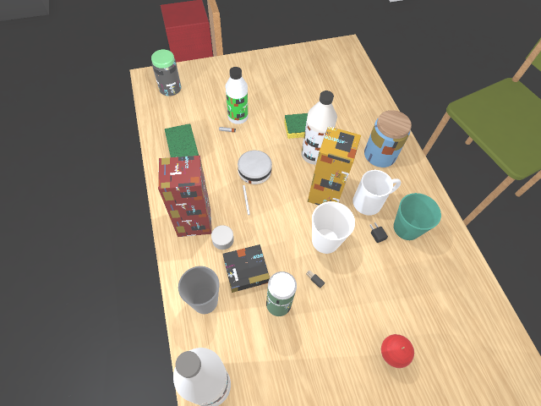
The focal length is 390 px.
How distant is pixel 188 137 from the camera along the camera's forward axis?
1.012 meters

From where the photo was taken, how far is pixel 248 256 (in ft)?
2.790

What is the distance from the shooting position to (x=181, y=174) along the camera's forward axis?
73.4 cm

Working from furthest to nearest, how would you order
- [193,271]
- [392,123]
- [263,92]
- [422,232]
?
[263,92], [392,123], [422,232], [193,271]

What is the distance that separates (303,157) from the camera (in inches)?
39.99

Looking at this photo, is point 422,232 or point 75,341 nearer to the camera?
point 422,232

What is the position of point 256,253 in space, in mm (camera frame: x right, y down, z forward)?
(-30, 110, 855)

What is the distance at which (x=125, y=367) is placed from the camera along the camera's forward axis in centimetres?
156.7

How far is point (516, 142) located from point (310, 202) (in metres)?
1.159

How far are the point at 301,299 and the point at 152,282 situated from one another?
1090 millimetres

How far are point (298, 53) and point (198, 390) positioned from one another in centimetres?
101.0

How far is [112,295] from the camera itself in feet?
5.601

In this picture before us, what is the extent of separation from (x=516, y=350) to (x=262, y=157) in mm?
691

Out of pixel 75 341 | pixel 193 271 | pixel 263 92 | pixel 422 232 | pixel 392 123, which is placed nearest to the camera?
pixel 193 271

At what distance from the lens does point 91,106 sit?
7.346 feet

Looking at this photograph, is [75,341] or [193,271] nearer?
[193,271]

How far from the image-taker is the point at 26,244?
5.936ft

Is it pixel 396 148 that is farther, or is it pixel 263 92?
pixel 263 92

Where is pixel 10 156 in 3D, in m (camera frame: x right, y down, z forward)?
(-1.360, -0.241, 2.047)

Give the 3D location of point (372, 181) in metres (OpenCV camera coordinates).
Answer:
(0.245, -0.052, 0.941)

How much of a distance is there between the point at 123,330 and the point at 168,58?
115.0 cm

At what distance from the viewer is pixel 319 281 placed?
33.35 inches

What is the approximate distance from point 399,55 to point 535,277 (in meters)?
1.546
